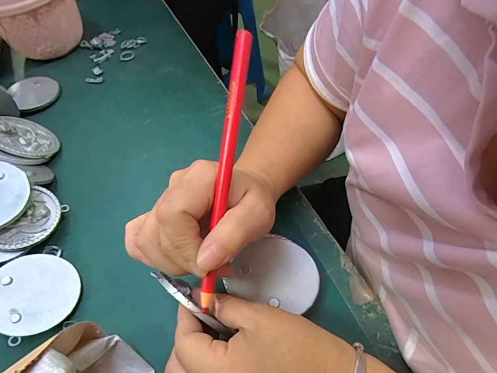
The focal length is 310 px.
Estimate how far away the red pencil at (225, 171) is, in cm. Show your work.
Edges: (245, 29), (202, 311)
True size parallel to the image plane ≈ 17.0 cm
Size in the image = sqrt((245 - 202)^2 + (311 - 29)^2) = 285 px
Distance = focal length * true size / size in the image = 310 * 17.0 / 285 = 18.5 cm
